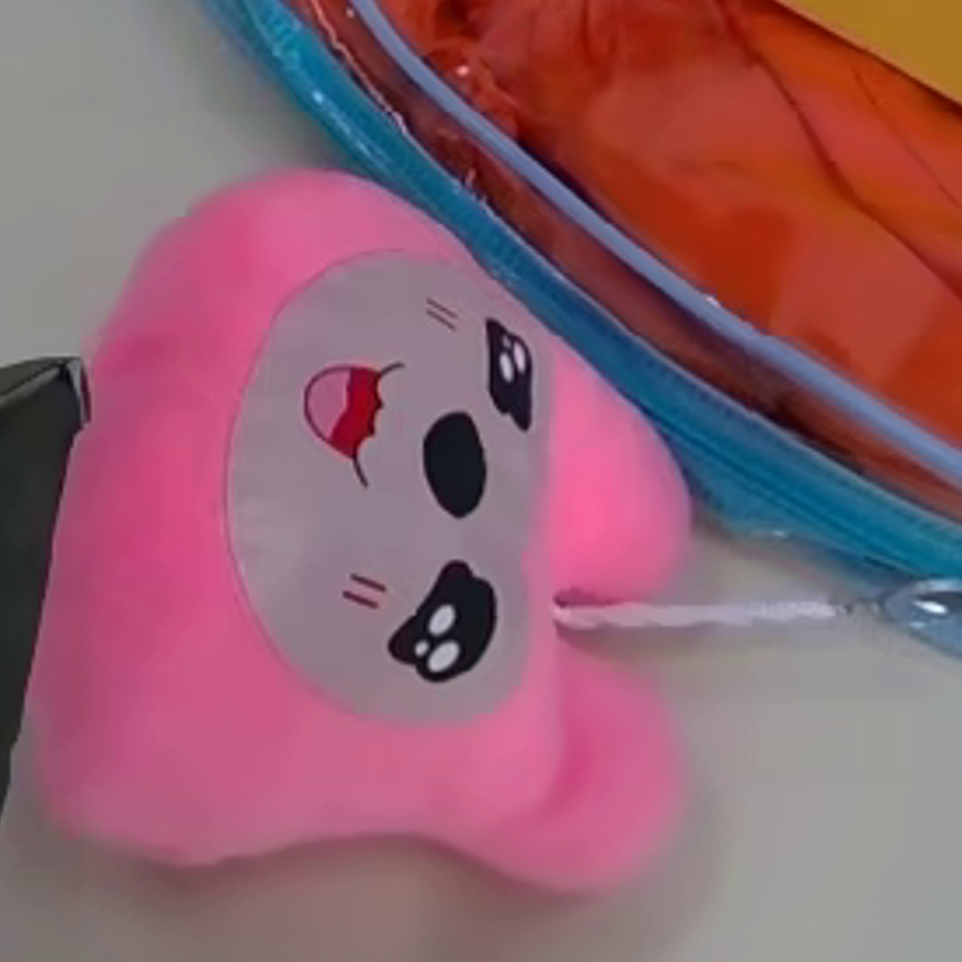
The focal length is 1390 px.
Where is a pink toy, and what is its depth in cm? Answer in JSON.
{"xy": [383, 536], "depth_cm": 16.2}
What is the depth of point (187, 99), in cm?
28.2
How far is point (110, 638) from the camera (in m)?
0.150
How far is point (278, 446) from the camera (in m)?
0.161
